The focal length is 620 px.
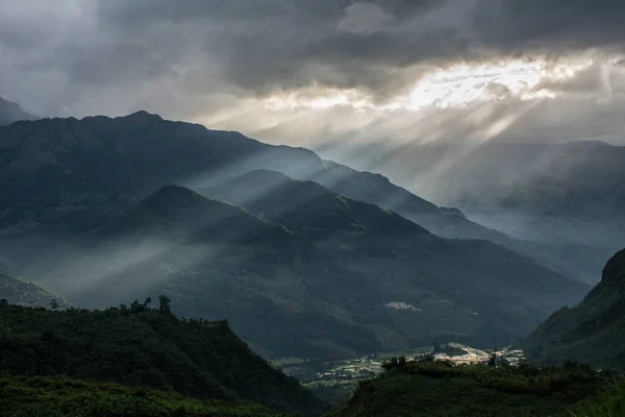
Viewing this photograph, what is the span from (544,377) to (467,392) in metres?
6.85

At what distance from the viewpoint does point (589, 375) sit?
5356cm

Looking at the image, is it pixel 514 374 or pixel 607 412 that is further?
pixel 514 374

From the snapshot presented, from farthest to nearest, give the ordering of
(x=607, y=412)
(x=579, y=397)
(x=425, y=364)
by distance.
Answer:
(x=425, y=364), (x=579, y=397), (x=607, y=412)

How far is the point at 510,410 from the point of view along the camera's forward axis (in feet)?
166

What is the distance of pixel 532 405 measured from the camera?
50.7 meters

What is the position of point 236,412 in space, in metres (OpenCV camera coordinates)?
(-8.92, 24.05, 73.56)

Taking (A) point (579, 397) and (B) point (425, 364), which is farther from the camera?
(B) point (425, 364)

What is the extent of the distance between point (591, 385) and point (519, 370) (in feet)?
33.0

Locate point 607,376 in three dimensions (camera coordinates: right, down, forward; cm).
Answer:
(2839, 1617, 5988)

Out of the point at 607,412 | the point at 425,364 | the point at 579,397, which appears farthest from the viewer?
the point at 425,364

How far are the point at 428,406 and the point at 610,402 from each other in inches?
1522

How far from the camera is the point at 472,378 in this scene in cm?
5728

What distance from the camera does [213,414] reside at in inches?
2598

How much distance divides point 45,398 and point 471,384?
144ft

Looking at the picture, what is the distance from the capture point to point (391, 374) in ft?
206

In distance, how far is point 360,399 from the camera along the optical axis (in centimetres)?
6116

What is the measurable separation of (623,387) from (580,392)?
38.5 meters

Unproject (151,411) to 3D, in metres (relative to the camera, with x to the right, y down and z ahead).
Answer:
(-15.52, 19.54, 60.06)

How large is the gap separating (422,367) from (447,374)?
2808mm

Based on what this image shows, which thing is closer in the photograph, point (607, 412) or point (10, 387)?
point (607, 412)

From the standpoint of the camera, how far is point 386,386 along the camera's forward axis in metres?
58.8

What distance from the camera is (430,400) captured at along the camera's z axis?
180 ft
